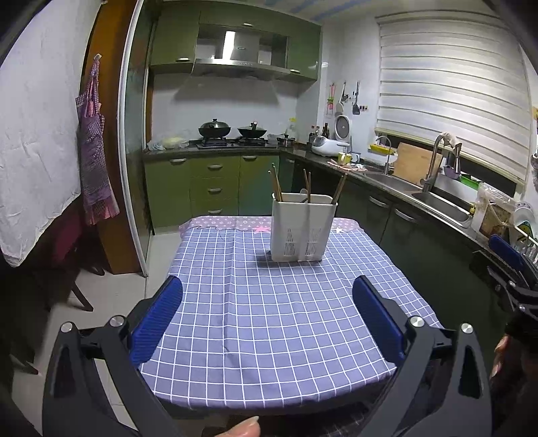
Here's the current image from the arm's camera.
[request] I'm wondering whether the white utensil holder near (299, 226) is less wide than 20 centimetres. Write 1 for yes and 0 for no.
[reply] 1
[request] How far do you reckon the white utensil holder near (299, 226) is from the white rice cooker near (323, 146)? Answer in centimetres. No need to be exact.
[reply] 143 centimetres
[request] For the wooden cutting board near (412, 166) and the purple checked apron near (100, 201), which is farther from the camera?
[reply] the wooden cutting board
